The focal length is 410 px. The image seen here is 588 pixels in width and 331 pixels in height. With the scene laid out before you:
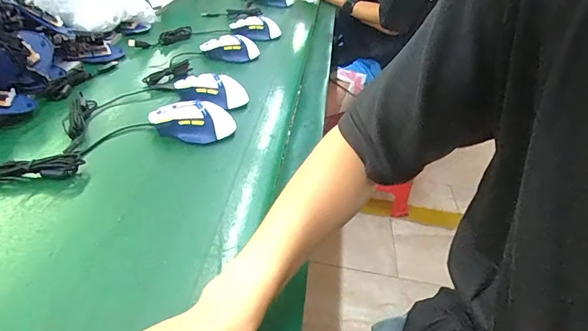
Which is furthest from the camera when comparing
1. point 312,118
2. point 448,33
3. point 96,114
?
point 312,118

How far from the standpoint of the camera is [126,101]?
2.076 feet

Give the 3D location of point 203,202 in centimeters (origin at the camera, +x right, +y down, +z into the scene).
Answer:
(-10.8, 4.4, 47.9)

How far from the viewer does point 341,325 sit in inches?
47.31

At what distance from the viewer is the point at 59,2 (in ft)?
2.326

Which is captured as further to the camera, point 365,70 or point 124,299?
point 365,70

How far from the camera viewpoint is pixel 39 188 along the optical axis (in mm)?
459

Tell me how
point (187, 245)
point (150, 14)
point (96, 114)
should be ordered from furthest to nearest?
1. point (150, 14)
2. point (96, 114)
3. point (187, 245)

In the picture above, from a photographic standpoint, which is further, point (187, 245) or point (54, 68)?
point (54, 68)

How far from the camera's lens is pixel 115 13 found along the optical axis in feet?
2.706

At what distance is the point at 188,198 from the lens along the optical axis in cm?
48.6

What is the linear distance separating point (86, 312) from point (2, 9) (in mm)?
473

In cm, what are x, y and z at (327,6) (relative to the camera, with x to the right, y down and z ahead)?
(10.6, -50.2, 127.7)

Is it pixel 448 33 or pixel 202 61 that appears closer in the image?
pixel 448 33

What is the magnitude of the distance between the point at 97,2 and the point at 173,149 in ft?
1.460

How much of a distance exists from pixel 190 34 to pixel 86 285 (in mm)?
669

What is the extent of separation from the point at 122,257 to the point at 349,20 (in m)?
1.010

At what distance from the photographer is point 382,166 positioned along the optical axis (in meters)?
0.374

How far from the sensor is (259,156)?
22.47 inches

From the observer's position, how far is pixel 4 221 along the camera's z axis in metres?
0.410

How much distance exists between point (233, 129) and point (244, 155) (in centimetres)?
5.1

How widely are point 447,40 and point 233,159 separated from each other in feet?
1.100

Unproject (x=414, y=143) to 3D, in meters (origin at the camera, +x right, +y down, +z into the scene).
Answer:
(0.103, -0.019, 0.352)
